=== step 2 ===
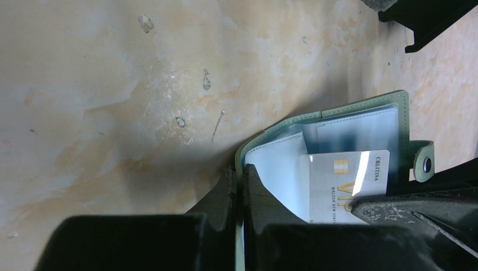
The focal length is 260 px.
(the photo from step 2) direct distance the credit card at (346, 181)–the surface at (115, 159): 148 mm
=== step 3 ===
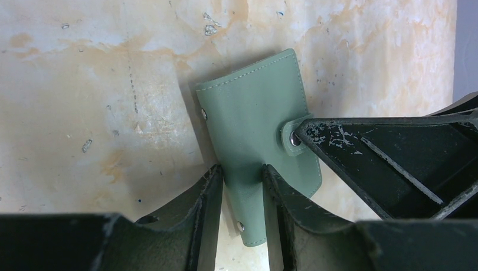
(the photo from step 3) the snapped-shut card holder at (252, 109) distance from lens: 143 mm
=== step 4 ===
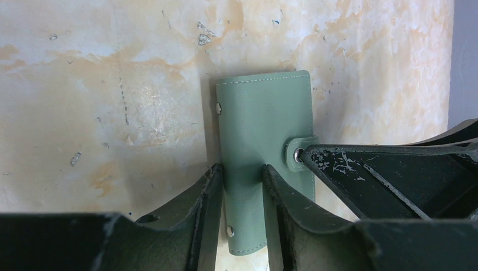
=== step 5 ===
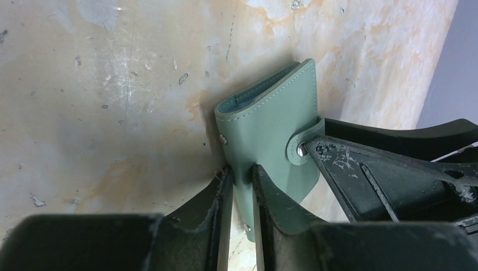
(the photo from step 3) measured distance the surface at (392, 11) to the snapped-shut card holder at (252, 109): 232 mm
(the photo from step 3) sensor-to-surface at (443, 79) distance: 386 mm
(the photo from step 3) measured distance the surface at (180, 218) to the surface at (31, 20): 95 mm
